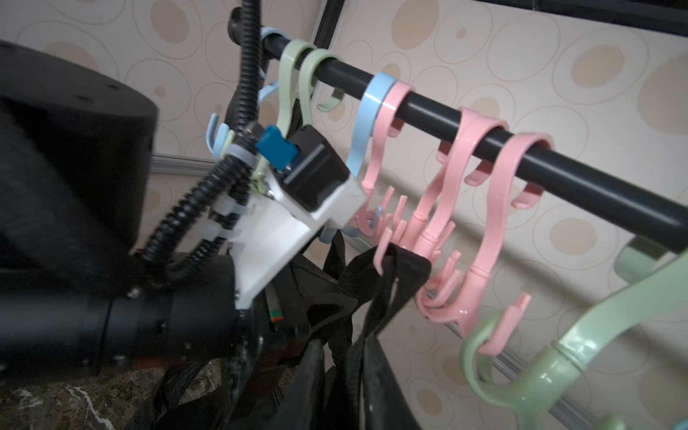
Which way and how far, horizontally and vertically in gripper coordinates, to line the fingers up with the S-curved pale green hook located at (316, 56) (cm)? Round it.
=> left 2; up 11
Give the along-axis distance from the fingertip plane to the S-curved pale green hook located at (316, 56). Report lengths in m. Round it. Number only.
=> 0.15
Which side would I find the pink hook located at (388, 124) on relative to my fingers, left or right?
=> right
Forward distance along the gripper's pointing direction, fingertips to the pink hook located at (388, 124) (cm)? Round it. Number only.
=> 10
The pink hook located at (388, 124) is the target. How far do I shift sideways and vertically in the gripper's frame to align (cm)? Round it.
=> right 3; up 7
